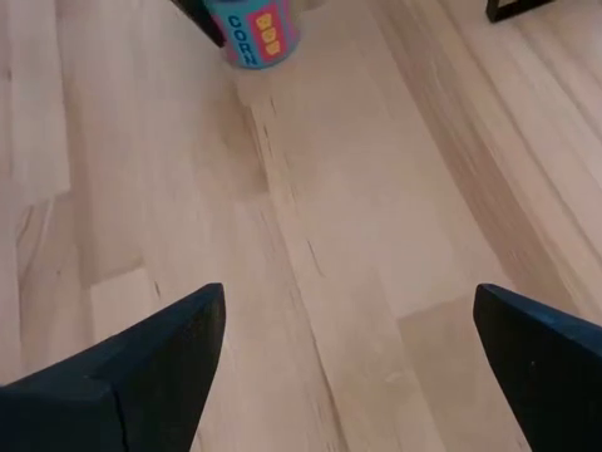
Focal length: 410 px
Work out how far the teal-and-pink can at 250,25 is from the camera's viewpoint.
Answer:
Somewhere near 268 millimeters.
wrist cam says up or down from the gripper axis for the teal-and-pink can at 250,25?
Answer:
Go up to aim at the teal-and-pink can at 250,25.
Q: lateral offset of the teal-and-pink can at 250,25 from the end effector's fingertips.
Answer:
That's 55 millimeters to the left.
